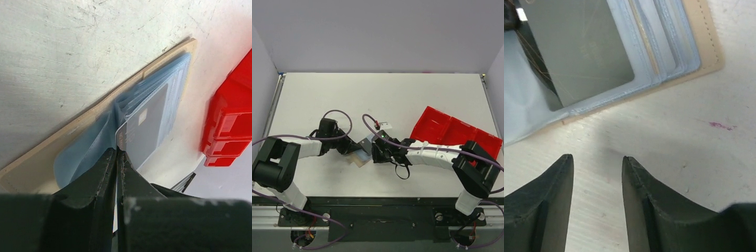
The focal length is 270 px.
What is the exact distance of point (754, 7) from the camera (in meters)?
0.145

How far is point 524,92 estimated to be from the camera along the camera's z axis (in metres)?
0.159

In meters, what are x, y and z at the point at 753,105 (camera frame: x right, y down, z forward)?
(0.068, -0.011, 0.157)

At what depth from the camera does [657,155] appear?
17.3 centimetres

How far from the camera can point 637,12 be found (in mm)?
154

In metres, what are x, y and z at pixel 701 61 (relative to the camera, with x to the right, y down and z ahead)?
(0.039, -0.036, 0.156)

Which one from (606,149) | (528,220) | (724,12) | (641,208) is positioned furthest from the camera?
(606,149)

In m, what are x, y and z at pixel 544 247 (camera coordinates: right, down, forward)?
(-0.024, 0.033, 0.071)

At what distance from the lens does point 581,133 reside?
0.178m

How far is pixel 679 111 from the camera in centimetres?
16.5

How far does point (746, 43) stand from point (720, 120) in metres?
0.044

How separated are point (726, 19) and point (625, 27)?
0.178ft

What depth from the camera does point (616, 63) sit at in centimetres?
16.0

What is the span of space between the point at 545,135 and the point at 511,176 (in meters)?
0.046

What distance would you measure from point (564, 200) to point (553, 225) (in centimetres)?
2.7

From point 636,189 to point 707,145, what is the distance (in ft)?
0.278

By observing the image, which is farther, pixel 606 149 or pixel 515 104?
pixel 606 149

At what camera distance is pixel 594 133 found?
0.177 meters

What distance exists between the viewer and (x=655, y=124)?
169 millimetres

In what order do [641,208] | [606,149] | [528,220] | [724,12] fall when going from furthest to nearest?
[606,149], [724,12], [641,208], [528,220]

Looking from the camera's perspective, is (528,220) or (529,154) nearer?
(528,220)

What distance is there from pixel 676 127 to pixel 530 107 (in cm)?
8.9
